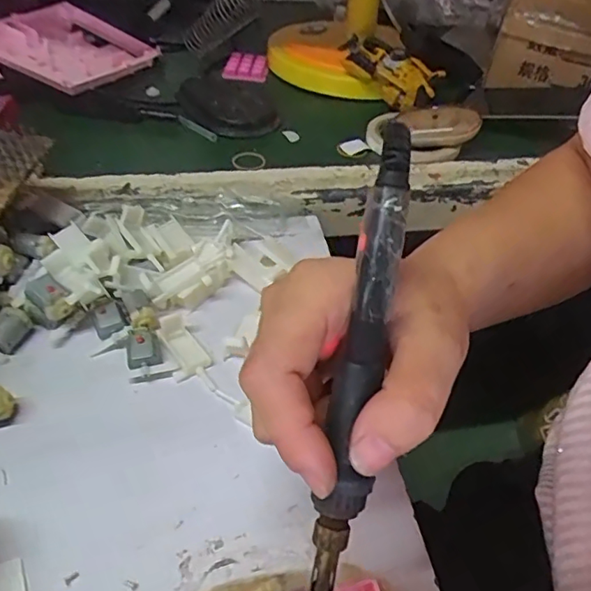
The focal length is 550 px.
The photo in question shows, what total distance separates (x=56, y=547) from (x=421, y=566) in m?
0.178

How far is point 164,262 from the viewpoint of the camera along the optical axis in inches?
16.27

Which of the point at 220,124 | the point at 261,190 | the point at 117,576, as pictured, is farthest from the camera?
the point at 220,124

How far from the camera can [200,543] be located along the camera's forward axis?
0.874ft

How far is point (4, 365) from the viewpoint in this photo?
34.2 cm

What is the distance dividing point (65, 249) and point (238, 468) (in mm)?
186

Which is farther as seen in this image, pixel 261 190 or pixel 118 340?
pixel 261 190

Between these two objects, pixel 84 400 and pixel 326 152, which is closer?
pixel 84 400

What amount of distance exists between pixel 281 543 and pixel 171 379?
0.123 meters

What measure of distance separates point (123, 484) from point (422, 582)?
0.161m

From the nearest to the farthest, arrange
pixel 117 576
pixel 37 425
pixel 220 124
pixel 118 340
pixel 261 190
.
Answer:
pixel 117 576
pixel 37 425
pixel 118 340
pixel 261 190
pixel 220 124

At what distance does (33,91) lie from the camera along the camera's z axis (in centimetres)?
56.6

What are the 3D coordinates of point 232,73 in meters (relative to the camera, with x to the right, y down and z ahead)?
(-0.071, -0.253, 0.649)

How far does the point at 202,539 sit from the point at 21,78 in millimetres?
492

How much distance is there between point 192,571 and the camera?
0.842ft

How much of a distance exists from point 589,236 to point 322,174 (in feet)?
0.774

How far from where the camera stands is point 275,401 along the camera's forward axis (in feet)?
0.560

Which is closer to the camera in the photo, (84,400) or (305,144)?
(84,400)

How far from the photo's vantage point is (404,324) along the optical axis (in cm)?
19.4

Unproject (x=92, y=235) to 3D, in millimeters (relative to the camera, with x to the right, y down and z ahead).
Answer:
(-145, -42, 402)

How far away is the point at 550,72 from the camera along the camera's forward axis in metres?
0.600

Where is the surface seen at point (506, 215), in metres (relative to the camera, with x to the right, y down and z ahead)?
(0.118, -0.044, 0.302)

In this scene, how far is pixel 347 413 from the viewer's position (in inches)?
7.18
